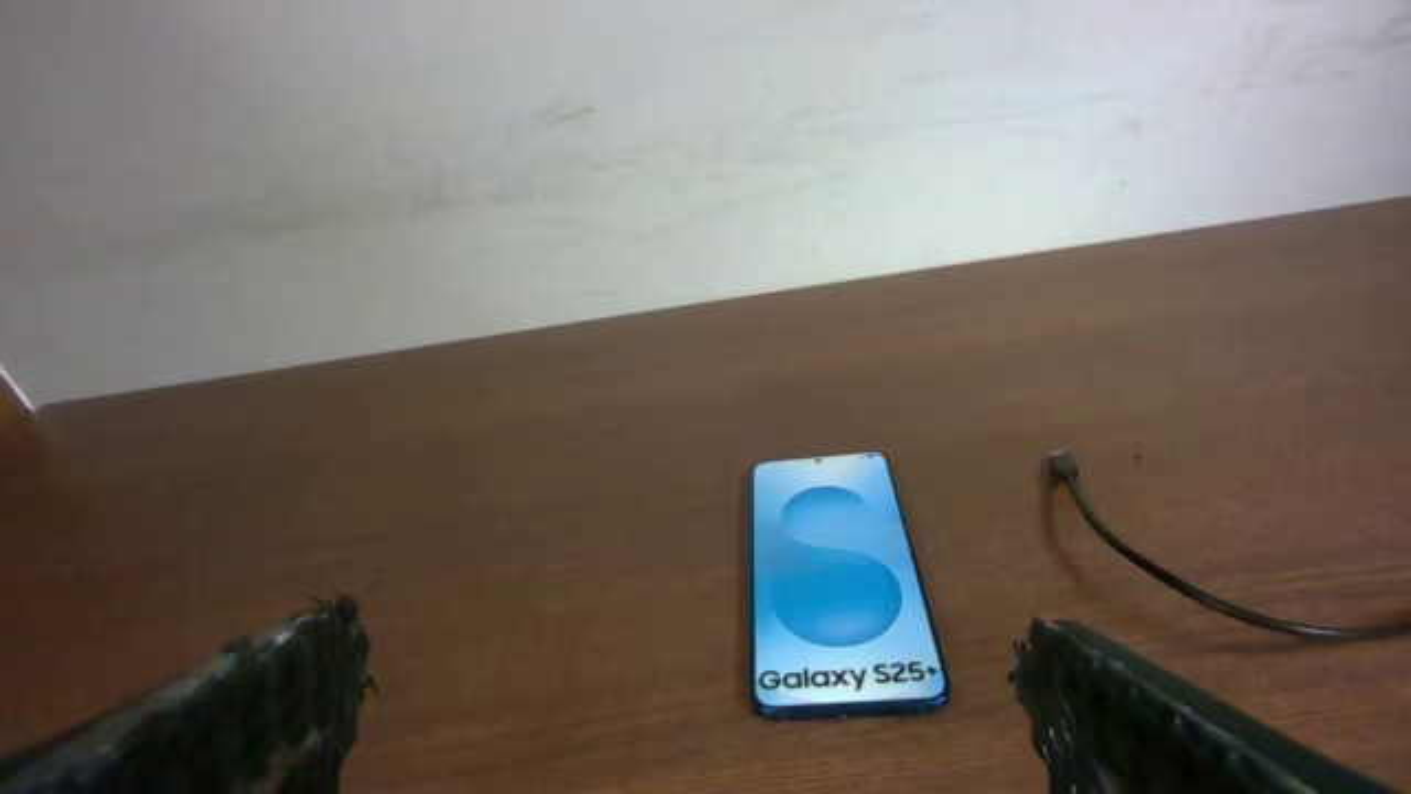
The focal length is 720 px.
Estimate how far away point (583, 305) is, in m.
0.612
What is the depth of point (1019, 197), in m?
0.597
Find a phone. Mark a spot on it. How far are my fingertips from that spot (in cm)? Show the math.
Where the fingertips would meet: pixel (700, 651), depth ≈ 9.5 cm
Phone: pixel (849, 662), depth ≈ 28.5 cm
Forward = object depth - fingertip depth = 28.5 - 9.5 = 19.0 cm
Right of the fingertips ≈ 5.8 cm
Down from the fingertips ≈ 7.2 cm
Distance = sqrt(forward^2 + right^2 + down^2) = sqrt(19.0^2 + 5.8^2 + 7.2^2) = 21.1 cm
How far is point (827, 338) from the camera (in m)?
0.533
